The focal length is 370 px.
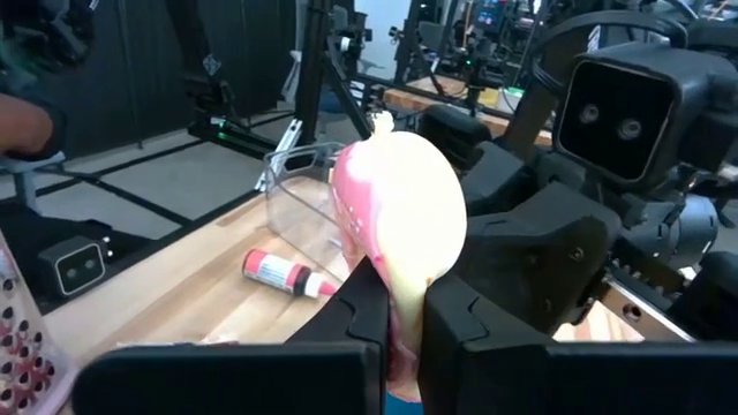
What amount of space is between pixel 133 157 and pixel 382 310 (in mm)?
2879

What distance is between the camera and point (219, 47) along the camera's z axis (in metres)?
2.95

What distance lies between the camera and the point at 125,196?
204.2 cm

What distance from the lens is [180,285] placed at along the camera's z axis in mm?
425

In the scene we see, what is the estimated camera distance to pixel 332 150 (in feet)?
2.19

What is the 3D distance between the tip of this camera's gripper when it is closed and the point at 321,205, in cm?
55.0

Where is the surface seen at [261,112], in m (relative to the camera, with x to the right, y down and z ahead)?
(-1.015, -0.879, 3.565)

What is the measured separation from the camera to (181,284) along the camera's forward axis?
427mm

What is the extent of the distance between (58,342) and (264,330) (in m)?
0.18

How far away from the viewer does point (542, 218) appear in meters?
0.13

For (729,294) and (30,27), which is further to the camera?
(30,27)

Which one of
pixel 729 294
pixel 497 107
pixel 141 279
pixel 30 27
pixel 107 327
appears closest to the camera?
pixel 729 294

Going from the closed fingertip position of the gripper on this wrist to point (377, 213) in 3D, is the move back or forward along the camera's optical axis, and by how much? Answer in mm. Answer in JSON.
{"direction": "back", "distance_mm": 23}

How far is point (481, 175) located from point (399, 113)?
64.24 inches

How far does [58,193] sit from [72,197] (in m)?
0.08

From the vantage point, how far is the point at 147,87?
249.7 cm

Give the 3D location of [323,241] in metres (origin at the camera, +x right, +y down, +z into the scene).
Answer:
(-0.057, 0.048, 0.488)

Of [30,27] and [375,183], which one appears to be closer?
[375,183]

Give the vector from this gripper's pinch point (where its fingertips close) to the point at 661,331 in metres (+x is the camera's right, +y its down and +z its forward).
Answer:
(0.086, 0.023, 0.012)

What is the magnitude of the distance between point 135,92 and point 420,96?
1910 millimetres

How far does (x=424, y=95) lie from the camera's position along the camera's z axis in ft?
5.75

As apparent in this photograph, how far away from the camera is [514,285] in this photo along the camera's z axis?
145 mm

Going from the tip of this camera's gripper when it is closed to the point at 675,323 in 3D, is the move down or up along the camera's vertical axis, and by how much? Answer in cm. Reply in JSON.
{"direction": "down", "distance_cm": 2.1}

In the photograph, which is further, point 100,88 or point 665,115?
point 100,88

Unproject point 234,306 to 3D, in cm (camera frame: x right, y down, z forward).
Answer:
(-14.8, 11.3, 41.5)

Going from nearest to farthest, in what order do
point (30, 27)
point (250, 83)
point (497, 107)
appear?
1. point (30, 27)
2. point (497, 107)
3. point (250, 83)
